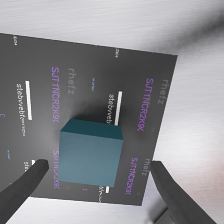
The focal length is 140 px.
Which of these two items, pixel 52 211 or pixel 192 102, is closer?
pixel 192 102

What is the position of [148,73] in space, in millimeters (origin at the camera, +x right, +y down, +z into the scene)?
(30, -31, 110)

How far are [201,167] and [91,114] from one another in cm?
14.9

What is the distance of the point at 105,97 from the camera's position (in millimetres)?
116

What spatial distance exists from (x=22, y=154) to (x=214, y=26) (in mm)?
213

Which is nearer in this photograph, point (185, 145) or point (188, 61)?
point (188, 61)

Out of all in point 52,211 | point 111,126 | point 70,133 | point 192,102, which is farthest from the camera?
point 52,211

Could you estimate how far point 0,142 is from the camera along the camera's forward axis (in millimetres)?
129

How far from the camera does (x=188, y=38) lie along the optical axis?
12.3 cm

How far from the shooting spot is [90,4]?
11.5 centimetres

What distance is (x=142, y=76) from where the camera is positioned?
11.1 cm

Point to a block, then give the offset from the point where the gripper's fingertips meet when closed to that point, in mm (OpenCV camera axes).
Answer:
(89,152), offset (-7, -11, -5)

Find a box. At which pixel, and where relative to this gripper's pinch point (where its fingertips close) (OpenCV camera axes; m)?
(81,93), offset (-0.015, -0.058, 0.007)

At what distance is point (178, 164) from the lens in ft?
0.541

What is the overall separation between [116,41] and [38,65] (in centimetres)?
6.9

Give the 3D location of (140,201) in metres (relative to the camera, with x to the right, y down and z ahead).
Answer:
(0.032, 0.099, 0.153)

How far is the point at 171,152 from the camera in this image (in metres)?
0.159

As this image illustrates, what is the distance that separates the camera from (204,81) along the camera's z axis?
0.135 meters

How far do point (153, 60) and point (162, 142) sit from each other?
9.4cm
